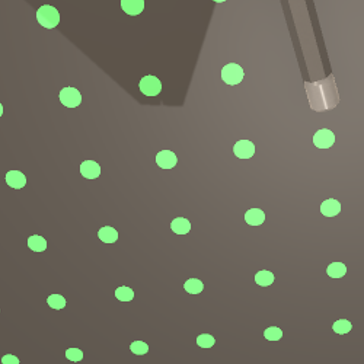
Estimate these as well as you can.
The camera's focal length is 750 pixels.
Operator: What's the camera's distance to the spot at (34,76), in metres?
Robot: Maybe 0.203 m.
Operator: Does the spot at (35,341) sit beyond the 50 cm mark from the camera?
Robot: no
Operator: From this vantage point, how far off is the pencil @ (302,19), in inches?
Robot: 7.2 in from the camera.
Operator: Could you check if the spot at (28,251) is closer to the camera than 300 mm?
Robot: yes
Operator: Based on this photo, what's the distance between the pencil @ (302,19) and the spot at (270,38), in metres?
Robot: Around 0.013 m, point to point.
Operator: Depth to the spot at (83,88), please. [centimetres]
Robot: 20.4 cm, roughly.
